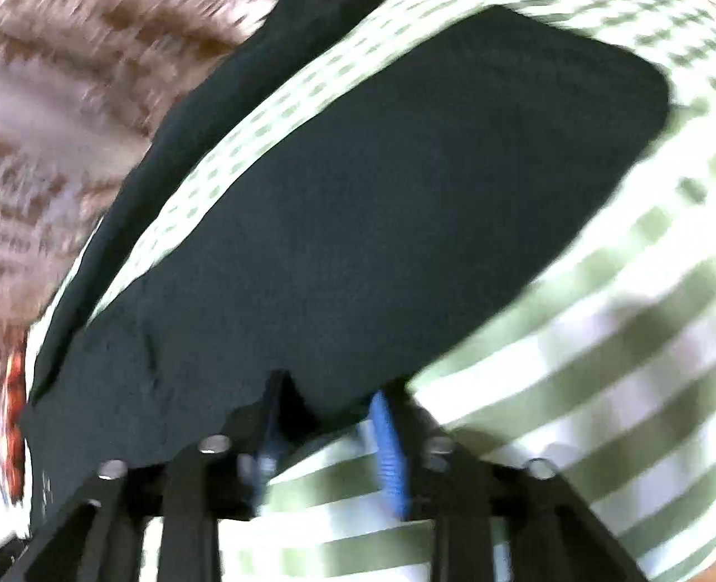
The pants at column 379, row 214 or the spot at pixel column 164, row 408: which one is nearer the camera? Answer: The pants at column 379, row 214.
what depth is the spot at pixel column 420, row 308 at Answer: 11.5 centimeters.
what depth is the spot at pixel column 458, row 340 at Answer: 10.4 centimeters.
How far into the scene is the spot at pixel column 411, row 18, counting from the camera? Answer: 20.4 centimeters.
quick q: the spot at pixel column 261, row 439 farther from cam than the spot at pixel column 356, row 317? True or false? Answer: False.
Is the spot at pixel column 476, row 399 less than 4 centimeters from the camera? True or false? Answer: False.
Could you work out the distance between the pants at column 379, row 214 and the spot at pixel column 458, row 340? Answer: 6.1 centimeters.
